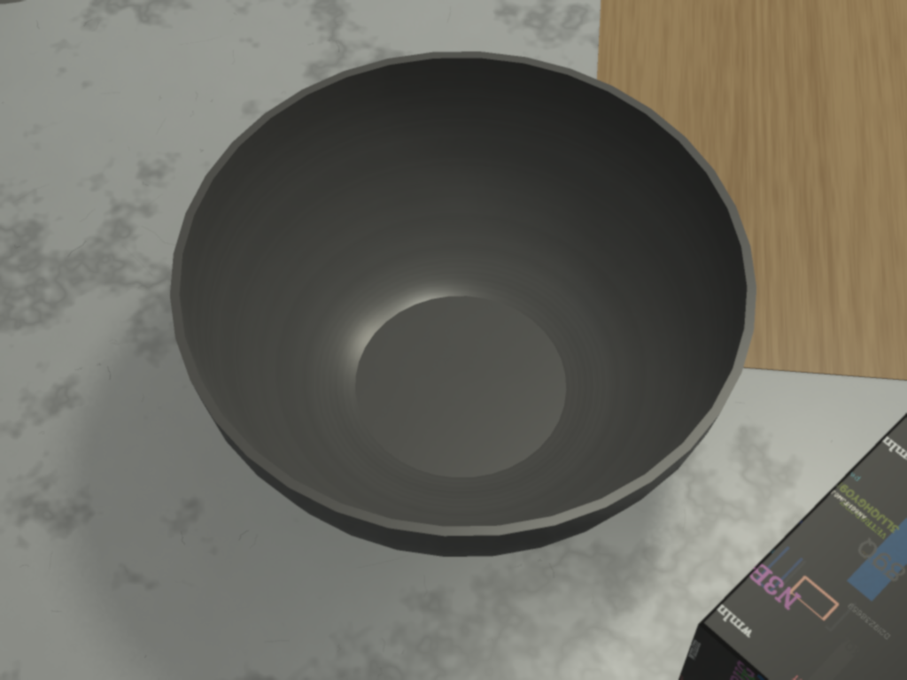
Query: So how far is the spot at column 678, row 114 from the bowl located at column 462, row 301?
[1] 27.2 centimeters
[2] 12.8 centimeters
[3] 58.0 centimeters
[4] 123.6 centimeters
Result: 2
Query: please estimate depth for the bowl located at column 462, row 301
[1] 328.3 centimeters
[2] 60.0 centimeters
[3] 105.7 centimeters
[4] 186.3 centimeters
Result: 2
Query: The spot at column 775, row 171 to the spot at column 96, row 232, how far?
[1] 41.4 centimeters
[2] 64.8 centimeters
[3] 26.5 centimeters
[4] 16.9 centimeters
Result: 3
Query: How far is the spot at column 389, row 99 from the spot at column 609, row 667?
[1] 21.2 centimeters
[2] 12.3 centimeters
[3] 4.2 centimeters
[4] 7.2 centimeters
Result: 1
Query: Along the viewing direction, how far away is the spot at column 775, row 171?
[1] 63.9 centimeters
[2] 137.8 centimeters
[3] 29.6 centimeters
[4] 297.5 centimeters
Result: 1
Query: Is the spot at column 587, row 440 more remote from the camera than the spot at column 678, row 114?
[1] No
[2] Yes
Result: 1
